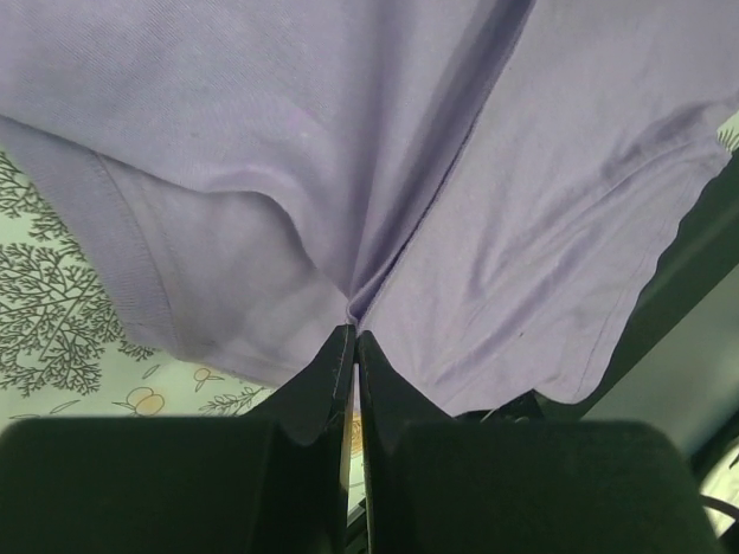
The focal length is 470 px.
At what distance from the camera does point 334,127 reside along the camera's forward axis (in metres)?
0.166

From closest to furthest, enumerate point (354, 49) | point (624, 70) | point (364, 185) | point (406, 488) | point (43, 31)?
point (406, 488)
point (43, 31)
point (354, 49)
point (364, 185)
point (624, 70)

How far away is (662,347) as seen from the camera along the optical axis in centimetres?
38.7

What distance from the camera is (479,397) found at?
0.282 m

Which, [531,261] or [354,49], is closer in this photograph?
[354,49]

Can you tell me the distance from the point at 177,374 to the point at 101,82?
10.7 centimetres

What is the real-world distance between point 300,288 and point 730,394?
1.882 ft

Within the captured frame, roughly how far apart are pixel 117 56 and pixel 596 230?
0.245 metres

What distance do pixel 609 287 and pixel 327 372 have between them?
26.1cm

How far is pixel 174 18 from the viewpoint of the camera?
12.7 centimetres

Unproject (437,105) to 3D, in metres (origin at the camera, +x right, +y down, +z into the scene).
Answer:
(0.026, -0.066, 0.179)

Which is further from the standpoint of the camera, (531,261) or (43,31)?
(531,261)

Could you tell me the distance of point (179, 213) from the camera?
0.152m

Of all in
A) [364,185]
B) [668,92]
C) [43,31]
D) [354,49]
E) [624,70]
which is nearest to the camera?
[43,31]

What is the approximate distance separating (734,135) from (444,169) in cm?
23.9

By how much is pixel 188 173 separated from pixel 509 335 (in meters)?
0.193

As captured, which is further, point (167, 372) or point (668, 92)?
point (668, 92)

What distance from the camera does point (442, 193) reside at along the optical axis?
7.79 inches

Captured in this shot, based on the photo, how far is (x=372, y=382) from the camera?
0.097 m

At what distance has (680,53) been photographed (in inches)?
9.58

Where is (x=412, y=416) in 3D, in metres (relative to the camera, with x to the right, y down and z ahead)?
(0.007, 0.024, 0.080)

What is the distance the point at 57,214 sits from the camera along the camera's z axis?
137mm

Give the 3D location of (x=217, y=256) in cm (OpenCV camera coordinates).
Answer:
(-5.4, -0.7, 16.4)
